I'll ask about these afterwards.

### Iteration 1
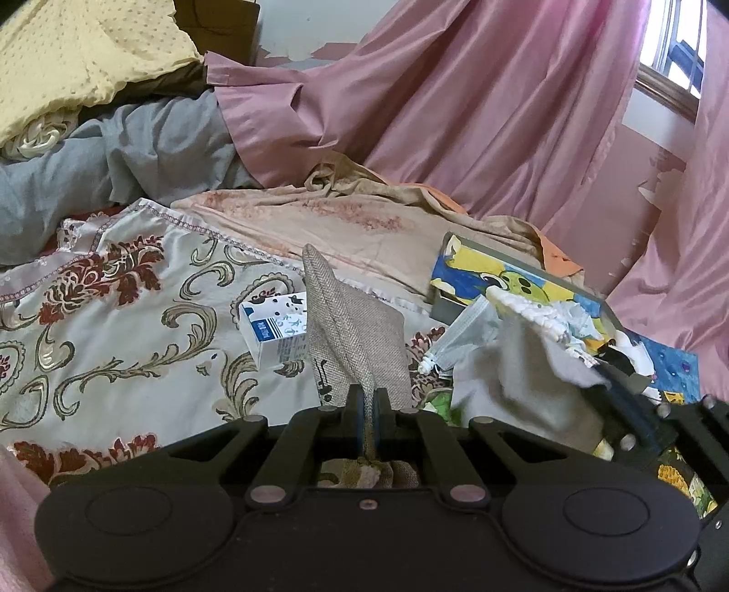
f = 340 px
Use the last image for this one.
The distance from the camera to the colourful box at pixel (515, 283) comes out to 22.2 in.
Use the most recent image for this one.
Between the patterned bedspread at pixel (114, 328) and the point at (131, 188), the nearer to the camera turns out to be the patterned bedspread at pixel (114, 328).

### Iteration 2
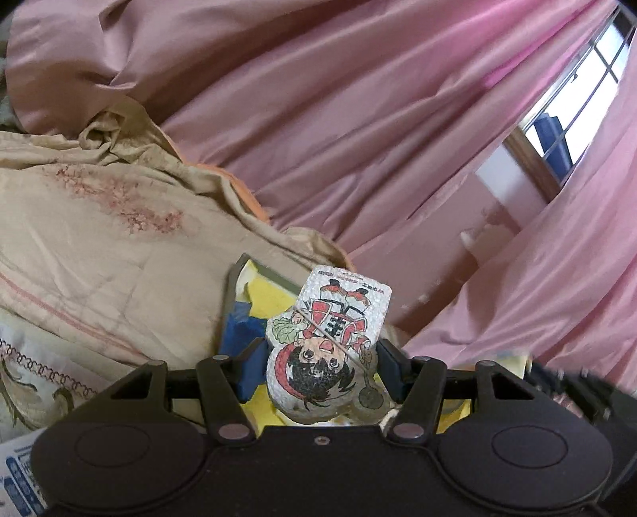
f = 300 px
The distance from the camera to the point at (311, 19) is 13.1 in.
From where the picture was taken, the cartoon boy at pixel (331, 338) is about 5.2 in away.
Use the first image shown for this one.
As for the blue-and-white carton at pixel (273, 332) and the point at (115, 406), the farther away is the blue-and-white carton at pixel (273, 332).
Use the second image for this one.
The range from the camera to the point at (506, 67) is 16.9 in.
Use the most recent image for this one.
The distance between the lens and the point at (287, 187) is 19.4 in.
